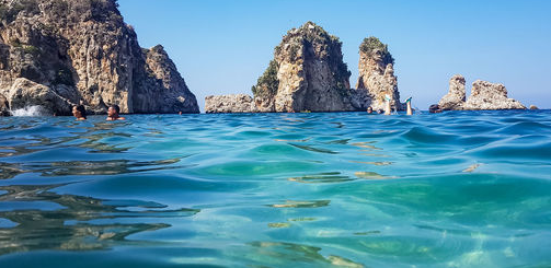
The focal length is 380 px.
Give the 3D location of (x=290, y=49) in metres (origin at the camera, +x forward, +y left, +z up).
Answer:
(75.84, -3.08, 16.77)

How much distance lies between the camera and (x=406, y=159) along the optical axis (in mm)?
5034

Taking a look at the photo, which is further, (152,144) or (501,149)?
(152,144)

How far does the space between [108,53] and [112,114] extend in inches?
1568

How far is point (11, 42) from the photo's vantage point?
47.8m

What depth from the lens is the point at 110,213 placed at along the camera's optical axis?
256 centimetres

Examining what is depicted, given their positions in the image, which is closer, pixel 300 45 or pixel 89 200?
pixel 89 200

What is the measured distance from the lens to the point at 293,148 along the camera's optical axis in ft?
20.1

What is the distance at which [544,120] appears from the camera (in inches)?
548

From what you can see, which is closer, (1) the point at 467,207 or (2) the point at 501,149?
(1) the point at 467,207

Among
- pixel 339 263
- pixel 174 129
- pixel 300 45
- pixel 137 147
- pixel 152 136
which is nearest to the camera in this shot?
pixel 339 263

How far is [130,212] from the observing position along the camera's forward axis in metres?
2.61

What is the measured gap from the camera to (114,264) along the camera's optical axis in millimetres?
1604

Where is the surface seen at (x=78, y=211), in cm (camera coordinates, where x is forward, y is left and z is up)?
(259, 131, -52)

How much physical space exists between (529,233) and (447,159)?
115 inches

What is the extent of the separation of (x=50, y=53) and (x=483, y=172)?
57129mm

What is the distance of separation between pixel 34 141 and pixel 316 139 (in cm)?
579

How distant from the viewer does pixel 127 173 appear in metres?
4.18

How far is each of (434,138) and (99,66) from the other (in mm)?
52720

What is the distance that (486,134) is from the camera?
837cm

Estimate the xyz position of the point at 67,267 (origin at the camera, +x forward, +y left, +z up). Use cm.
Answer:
(154, 82, -53)

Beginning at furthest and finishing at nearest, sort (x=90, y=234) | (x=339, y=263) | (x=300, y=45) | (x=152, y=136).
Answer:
(x=300, y=45)
(x=152, y=136)
(x=90, y=234)
(x=339, y=263)

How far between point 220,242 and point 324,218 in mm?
763
